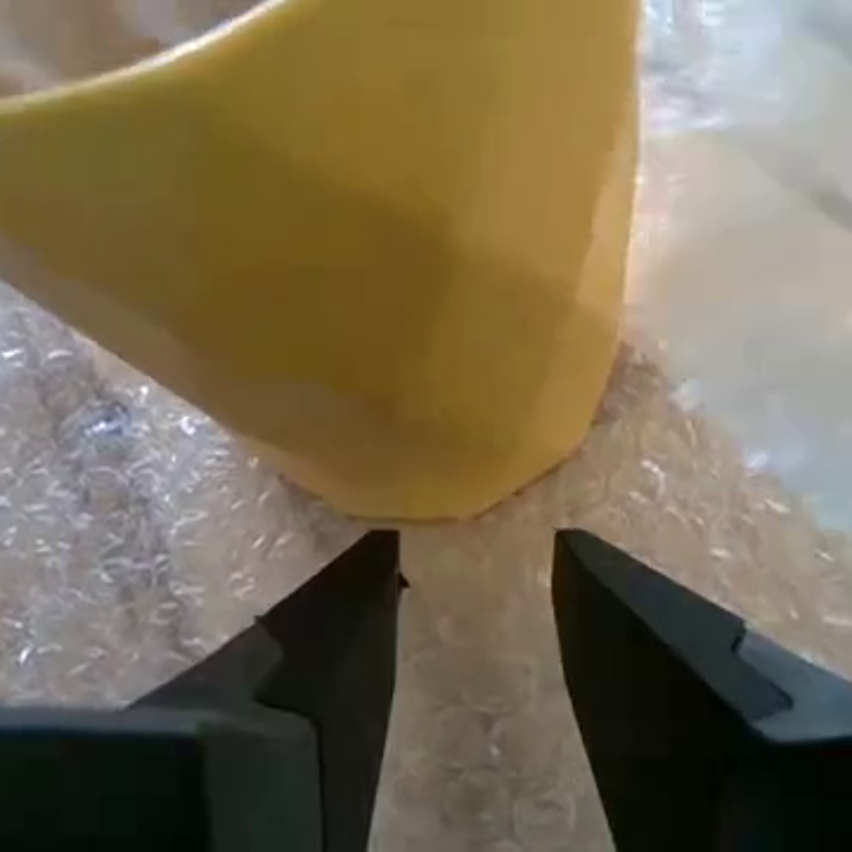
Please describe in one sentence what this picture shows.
The picture shows a smooth yellow object with a rounded, tapering end in front of two dark gripper fingers, with bubble wrap beneath them.
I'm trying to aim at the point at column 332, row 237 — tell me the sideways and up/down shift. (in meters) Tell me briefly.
Correction is 0.017 metres left and 0.048 metres up.
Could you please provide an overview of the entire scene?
Two dark gripper fingers extend into view from the bottom of the image, with an open gap between them. Beyond their tips is a smooth yellow object, partly in shadow and cut off by the edge of the image. Clear, shiny bubble wrap covers much of the area around it.
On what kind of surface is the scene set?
The scene is set on a surface covered with clear bubble wrap.
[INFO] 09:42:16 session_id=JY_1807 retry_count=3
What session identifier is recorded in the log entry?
The recorded session identifier is JY_1807.
